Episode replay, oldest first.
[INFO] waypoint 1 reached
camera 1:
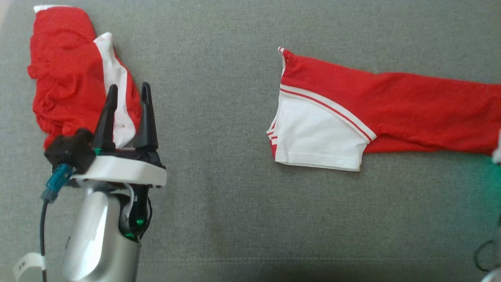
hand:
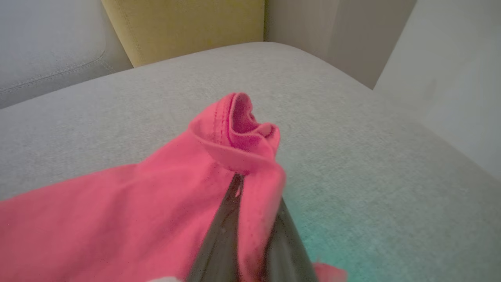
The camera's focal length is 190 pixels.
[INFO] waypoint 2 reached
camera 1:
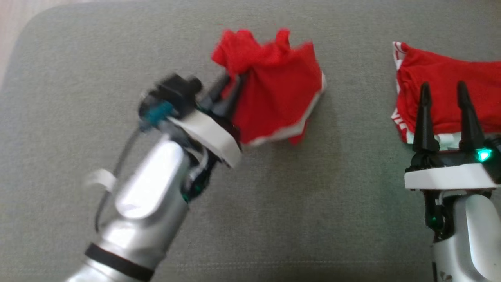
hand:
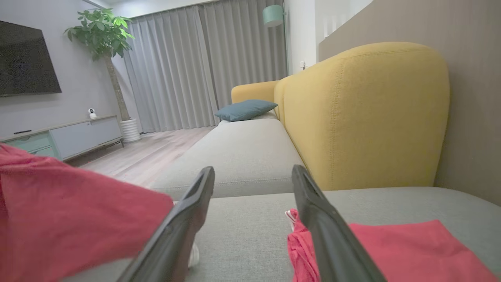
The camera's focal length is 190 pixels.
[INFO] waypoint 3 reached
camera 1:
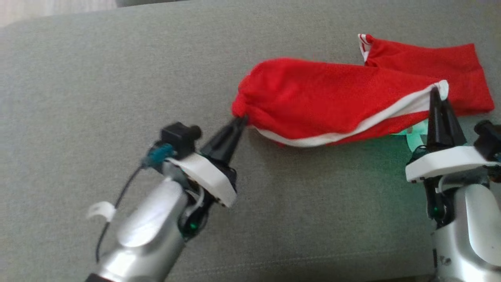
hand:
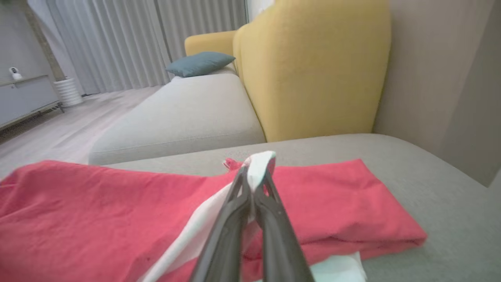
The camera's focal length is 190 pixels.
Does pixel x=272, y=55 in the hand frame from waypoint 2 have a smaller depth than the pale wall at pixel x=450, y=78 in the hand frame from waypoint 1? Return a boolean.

false

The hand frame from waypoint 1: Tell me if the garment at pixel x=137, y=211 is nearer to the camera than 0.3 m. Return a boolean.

true

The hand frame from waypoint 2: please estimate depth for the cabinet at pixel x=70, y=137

2.122 m

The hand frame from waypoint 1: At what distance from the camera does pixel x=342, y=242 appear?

0.120 m

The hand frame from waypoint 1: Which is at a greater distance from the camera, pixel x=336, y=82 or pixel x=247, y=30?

pixel x=247, y=30

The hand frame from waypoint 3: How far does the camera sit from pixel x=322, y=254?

0.171 m

